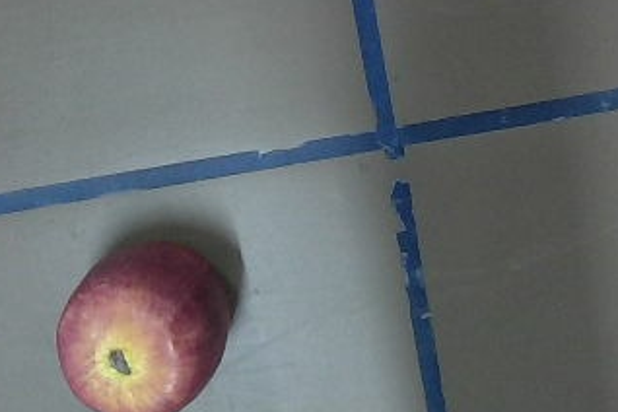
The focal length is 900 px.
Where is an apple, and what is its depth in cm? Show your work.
Pixel: (148, 315)
Endpoints: (72, 293), (216, 365)
Apparent span = sqrt((216 - 72)^2 + (365 - 293)^2) = 161 px
Physical span: about 7.0 cm
Depth = focal length * physical span / apparent span = 900 * 7.0 / 161 = 39.1 cm
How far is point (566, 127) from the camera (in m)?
0.432
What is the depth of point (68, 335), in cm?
39.0
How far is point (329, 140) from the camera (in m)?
0.433
